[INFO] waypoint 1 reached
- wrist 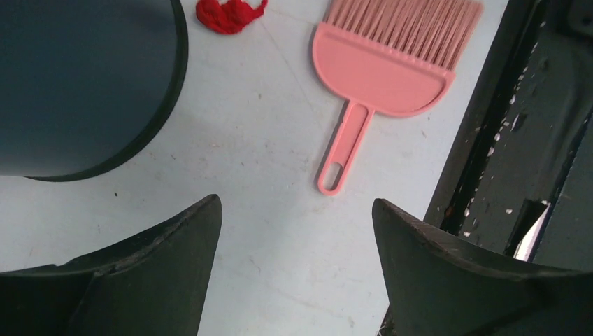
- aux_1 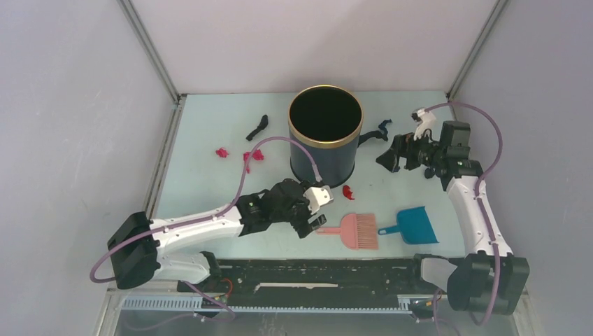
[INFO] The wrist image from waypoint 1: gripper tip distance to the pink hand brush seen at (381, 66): 0.163 meters.
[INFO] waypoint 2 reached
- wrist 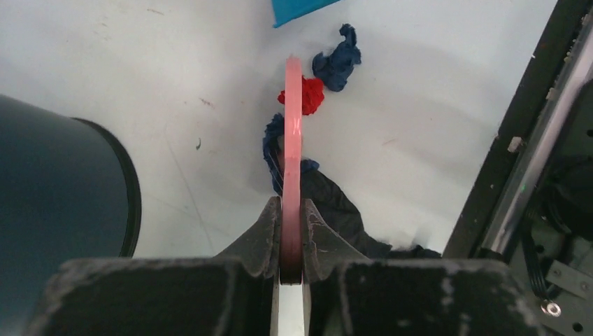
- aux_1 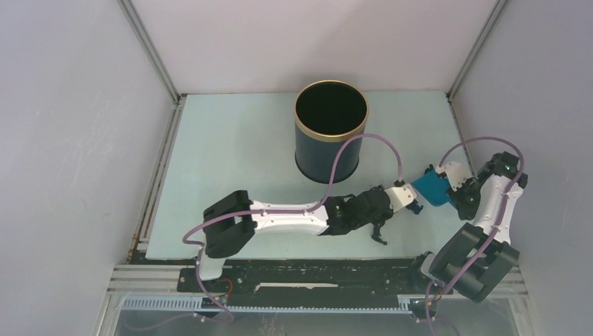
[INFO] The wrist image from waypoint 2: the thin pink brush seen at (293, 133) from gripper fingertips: 0.041 meters.
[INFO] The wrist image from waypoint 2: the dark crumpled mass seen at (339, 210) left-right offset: Right: 0.039 meters.
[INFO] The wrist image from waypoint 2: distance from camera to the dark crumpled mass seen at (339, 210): 0.269 meters.
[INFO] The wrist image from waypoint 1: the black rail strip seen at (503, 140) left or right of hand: Right.
